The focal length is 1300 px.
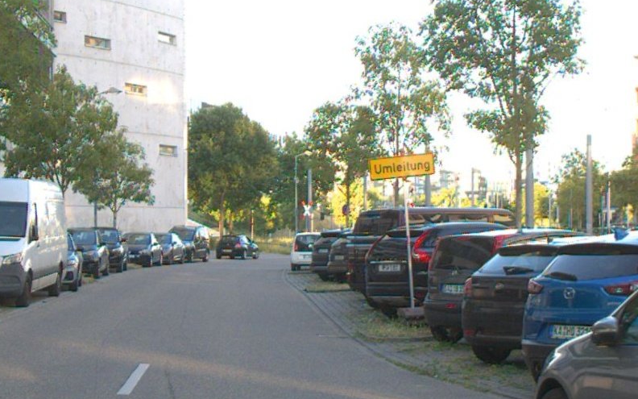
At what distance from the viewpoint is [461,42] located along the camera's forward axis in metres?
21.9

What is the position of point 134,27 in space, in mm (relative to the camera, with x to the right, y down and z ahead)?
(-10444, -9305, 73086)

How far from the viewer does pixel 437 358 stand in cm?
1486

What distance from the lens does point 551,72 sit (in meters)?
22.6

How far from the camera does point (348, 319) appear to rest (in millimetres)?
23858

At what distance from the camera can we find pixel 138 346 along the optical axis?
58.8 ft

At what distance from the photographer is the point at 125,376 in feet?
46.2

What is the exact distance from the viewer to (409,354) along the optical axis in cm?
1721

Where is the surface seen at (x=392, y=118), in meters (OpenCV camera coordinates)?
(1.99, -2.11, 35.71)

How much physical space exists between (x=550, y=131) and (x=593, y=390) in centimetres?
1566

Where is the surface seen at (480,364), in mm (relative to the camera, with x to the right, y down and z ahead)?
(1898, 1864, 15532)

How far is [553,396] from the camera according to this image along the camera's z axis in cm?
802

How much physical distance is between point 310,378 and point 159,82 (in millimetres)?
62018

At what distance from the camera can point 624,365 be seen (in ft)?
23.4

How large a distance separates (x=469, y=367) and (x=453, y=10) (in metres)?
8.17
